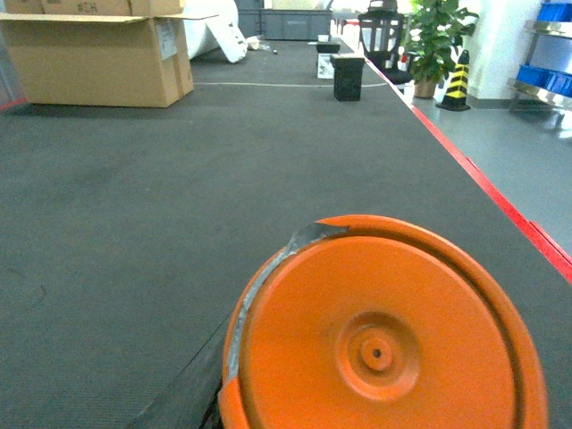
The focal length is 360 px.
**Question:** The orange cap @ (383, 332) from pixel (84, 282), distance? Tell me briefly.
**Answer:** Straight line: 18.0 in.

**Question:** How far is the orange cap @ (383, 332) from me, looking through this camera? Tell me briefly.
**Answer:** 3.1 in from the camera.

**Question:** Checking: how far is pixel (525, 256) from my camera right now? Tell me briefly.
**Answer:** Roughly 19.6 in from the viewpoint.

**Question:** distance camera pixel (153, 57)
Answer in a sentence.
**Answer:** I'd say 40.4 in.

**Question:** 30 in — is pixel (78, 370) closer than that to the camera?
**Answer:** yes

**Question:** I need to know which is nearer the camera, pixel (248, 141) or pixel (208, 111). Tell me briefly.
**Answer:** Pixel (248, 141), by the look of it.

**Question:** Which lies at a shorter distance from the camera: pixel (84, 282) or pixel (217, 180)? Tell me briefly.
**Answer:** Pixel (84, 282), I think.

